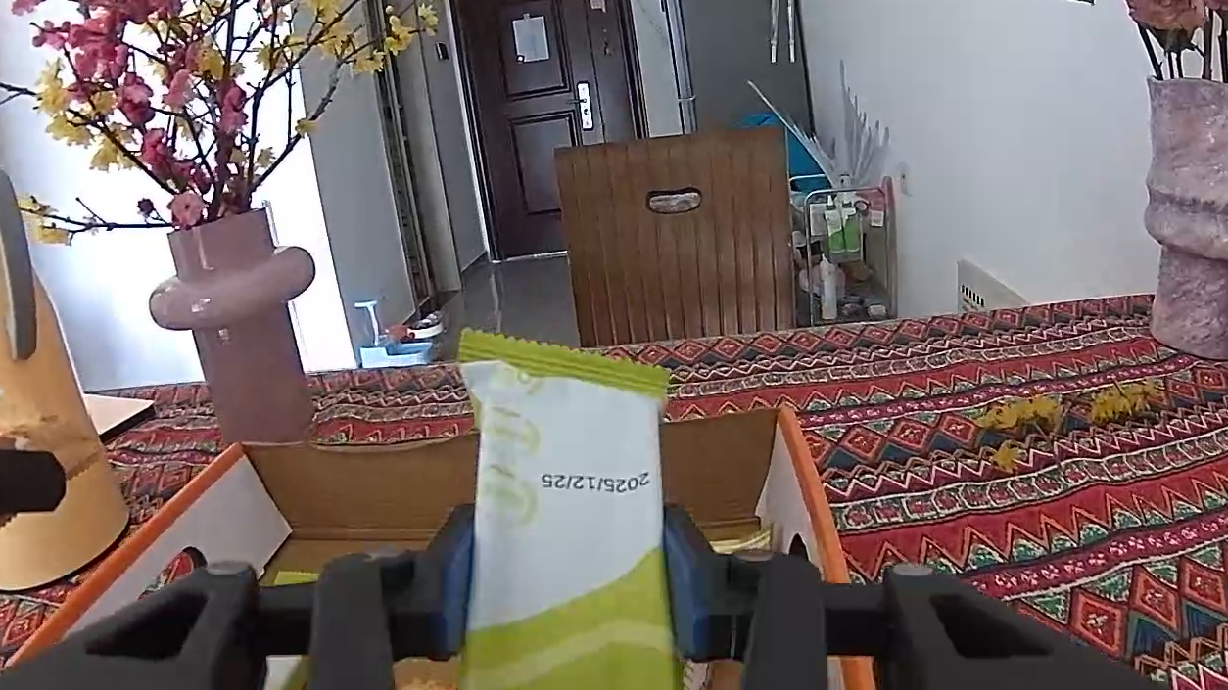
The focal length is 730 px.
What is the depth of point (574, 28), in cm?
449.8
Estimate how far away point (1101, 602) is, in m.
0.260
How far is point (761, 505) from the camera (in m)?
0.379
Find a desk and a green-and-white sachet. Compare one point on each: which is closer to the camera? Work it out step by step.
Desk: pixel (1058, 525), depth ≈ 32.5 cm
Green-and-white sachet: pixel (568, 525), depth ≈ 11.6 cm
Comparison: 11.6 < 32.5
Closer to the camera: green-and-white sachet
